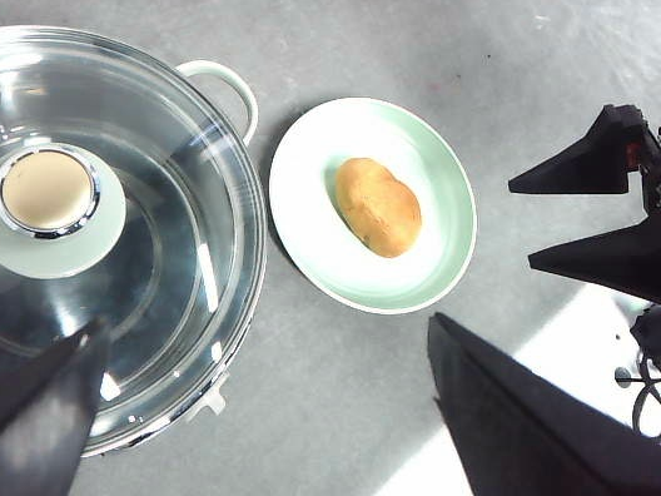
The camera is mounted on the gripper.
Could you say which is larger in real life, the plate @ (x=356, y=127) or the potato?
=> the plate
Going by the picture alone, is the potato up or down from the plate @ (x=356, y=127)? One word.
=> down
